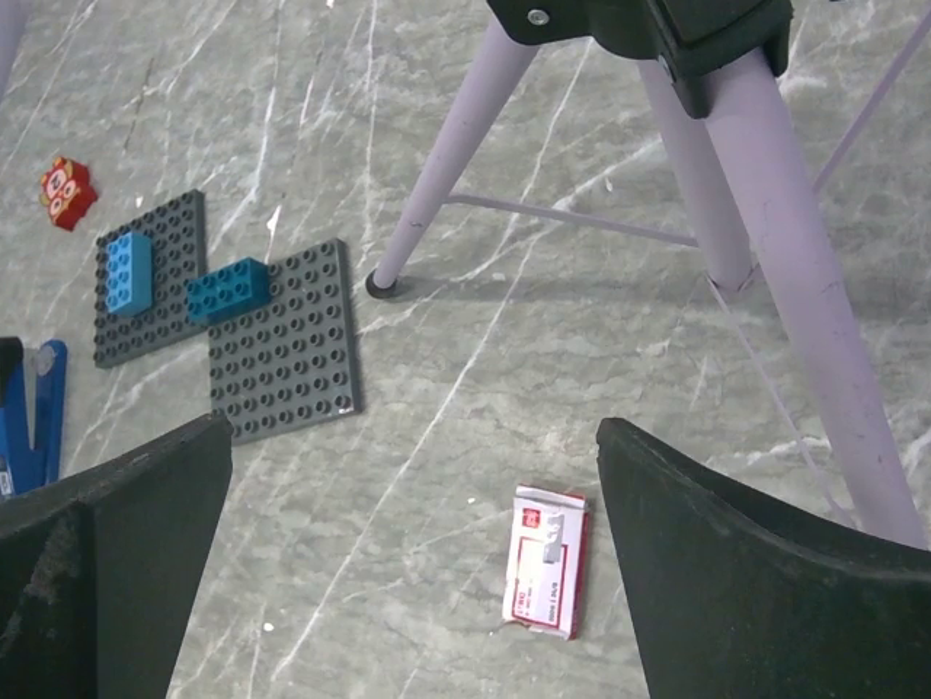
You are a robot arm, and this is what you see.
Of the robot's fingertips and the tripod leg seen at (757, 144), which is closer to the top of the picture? the tripod leg seen at (757, 144)
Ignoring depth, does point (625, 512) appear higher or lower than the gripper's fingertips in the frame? lower
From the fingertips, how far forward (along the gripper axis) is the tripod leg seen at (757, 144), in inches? roughly 0.8 inches
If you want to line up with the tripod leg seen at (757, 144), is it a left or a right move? right
